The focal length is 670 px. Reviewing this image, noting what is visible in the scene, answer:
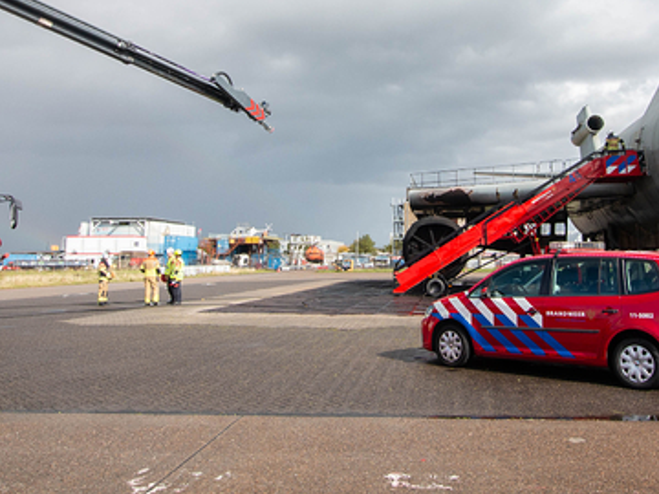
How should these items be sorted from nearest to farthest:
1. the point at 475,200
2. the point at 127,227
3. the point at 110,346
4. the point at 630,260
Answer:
1. the point at 630,260
2. the point at 110,346
3. the point at 475,200
4. the point at 127,227

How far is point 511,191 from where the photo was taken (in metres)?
24.4

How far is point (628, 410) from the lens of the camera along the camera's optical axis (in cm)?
634

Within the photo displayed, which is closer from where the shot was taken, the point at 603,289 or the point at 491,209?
the point at 603,289

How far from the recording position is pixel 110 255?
215ft

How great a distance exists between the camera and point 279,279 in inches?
1858

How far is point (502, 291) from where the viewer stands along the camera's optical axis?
27.5 feet

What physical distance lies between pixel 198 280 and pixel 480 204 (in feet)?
83.6

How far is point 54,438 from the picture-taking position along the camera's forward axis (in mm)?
5827

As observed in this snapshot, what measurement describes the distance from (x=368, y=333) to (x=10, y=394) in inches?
250

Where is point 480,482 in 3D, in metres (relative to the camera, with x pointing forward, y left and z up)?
(4.54, -0.99, -1.48)

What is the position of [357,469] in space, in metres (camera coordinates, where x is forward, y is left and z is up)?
(4.84, -0.21, -1.48)

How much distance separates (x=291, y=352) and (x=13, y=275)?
35.4 metres

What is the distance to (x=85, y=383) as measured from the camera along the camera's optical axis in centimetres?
824

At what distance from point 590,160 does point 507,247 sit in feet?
16.6

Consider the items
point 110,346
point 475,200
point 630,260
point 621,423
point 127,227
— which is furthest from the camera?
point 127,227

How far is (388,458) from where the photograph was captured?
5.07 metres

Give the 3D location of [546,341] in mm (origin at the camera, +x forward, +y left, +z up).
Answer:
(7917, -2544, -1064)

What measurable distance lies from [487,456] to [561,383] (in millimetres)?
3026

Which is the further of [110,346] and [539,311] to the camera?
[110,346]

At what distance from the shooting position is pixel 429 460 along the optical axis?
5.00 m

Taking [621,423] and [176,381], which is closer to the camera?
[621,423]

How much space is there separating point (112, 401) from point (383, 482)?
143 inches
